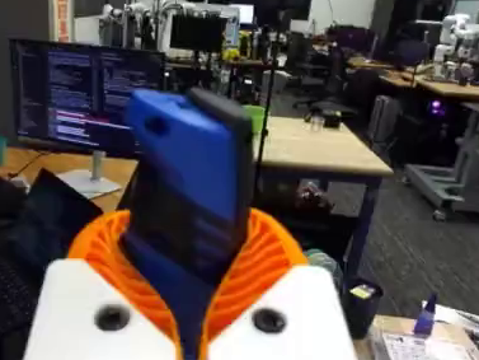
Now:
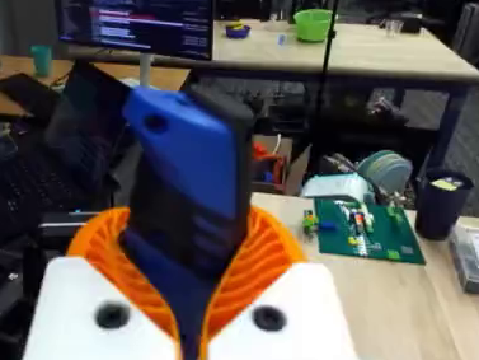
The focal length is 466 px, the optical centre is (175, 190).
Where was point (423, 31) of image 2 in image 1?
[342, 126]
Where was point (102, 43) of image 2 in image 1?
[57, 139]
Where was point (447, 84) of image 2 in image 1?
[364, 177]
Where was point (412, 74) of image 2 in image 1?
[334, 168]
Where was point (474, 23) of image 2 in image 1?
[385, 113]
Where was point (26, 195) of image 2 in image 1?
out of view
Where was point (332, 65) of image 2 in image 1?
[265, 159]
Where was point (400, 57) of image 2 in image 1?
[323, 152]
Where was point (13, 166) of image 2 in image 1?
out of view
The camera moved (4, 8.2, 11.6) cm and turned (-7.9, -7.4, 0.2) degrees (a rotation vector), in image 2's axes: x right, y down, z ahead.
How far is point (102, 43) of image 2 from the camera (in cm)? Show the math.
Same point in image 1: (57, 139)
Lens distortion: small
Corrected for the turn = (57, 139) rotated by (7.9, 7.4, -0.2) degrees = (117, 75)
Shift in y = 75 − 43 = 32 px
Pixels from centre = 75 − 190 = -115 px
Depth = (focal length × move down − pixels from centre × move ahead) / shift = (466 × 8.2 − (-115) × 11.6) / 32 = (3821.2 − (-1334)) / 32 = 5155.2 / 32 = 161.1 cm
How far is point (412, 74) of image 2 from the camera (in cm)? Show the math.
Same point in image 1: (334, 168)
Lens distortion: small
Corrected for the turn = (334, 168) rotated by (7.9, 7.4, -0.2) degrees = (408, 99)
Shift in y = 99 − 74 = 25 px
Pixels from centre = 99 − 190 = -91 px
Depth = (focal length × move down − pixels from centre × move ahead) / shift = (466 × 8.2 − (-91) × 11.6) / 25 = (3821.2 − (-1055.6)) / 25 = 4876.8 / 25 = 195.1 cm
